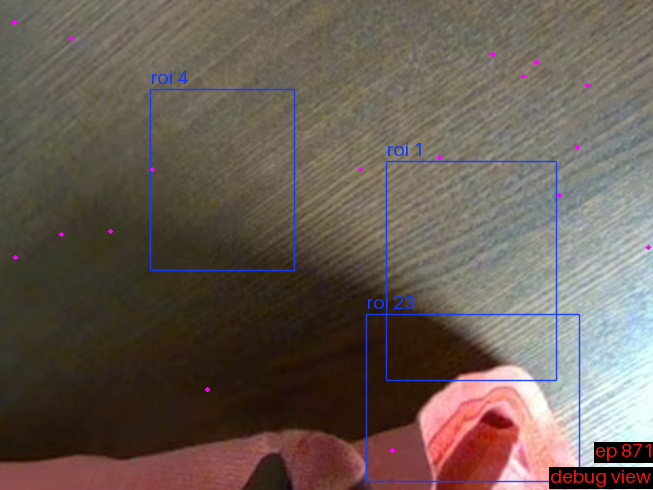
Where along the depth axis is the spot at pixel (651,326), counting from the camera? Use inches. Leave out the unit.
11.8
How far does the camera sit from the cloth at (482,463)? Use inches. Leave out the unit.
11.5
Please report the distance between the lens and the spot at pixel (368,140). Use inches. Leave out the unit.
12.2
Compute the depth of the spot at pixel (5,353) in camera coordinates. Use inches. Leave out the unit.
13.4
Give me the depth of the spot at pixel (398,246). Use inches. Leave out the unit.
12.3
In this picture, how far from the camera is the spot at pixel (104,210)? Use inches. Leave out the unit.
13.0
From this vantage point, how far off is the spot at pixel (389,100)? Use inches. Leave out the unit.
12.2
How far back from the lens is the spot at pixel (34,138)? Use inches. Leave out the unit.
13.1
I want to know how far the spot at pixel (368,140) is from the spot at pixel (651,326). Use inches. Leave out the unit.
5.8
